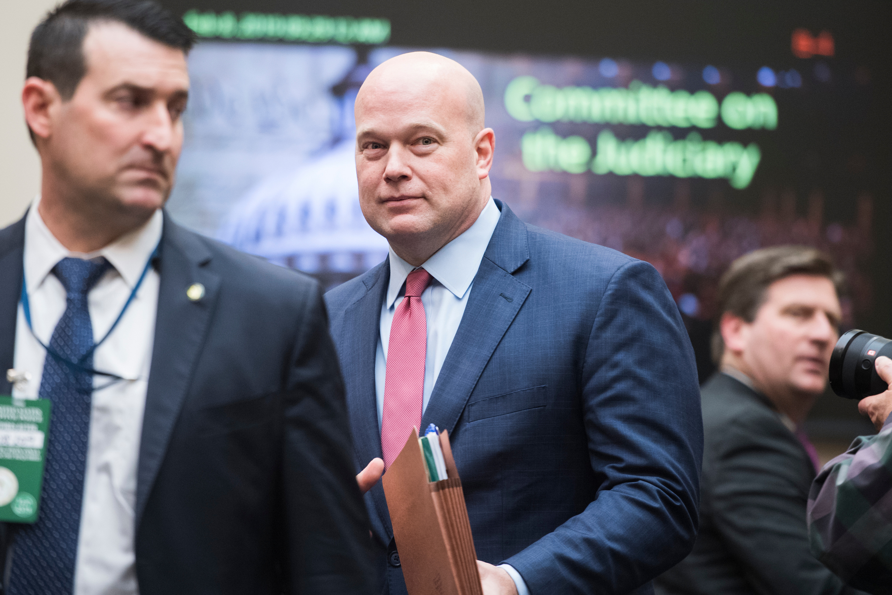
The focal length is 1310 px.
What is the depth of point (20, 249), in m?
1.38
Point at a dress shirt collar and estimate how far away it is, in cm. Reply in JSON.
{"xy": [116, 252], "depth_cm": 136.4}
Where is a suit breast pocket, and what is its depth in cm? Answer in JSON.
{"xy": [507, 403], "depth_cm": 164.3}
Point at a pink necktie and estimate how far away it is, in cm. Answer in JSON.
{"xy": [404, 368], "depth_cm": 171.4}
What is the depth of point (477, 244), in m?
1.78
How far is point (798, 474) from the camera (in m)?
2.10
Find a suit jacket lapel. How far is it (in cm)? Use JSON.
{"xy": [173, 346], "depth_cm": 132.1}
